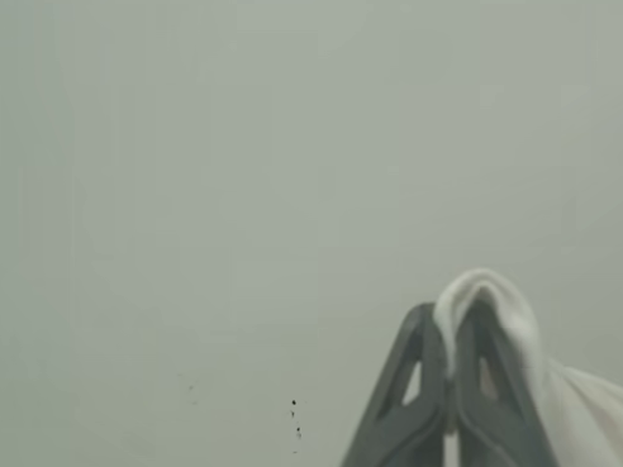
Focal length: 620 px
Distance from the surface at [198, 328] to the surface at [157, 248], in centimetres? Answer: roughly 8.5 cm
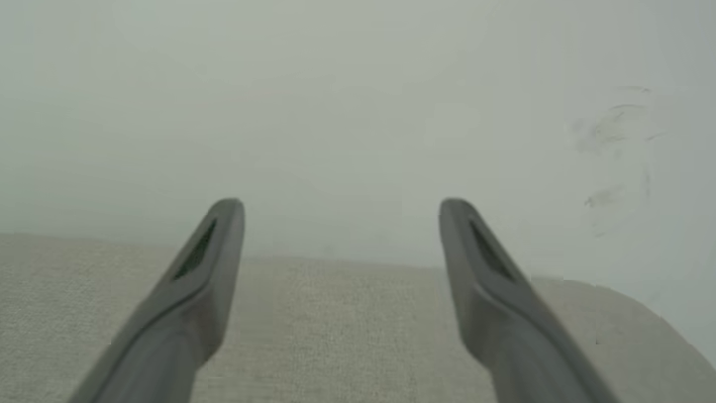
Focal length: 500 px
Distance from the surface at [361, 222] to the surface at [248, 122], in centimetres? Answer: roughly 19.6 cm
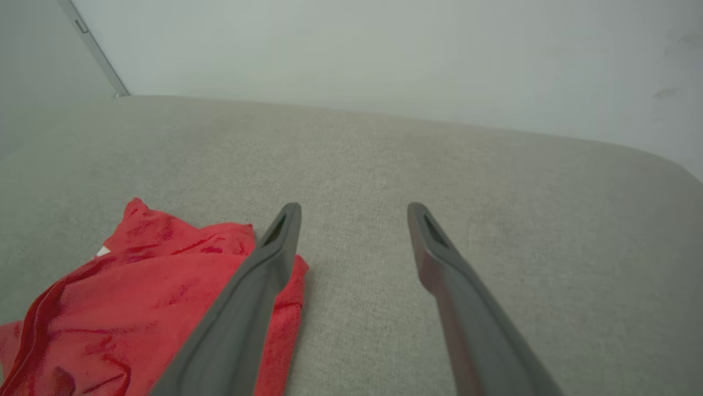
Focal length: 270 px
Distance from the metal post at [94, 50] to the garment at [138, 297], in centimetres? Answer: roughly 99.6 cm
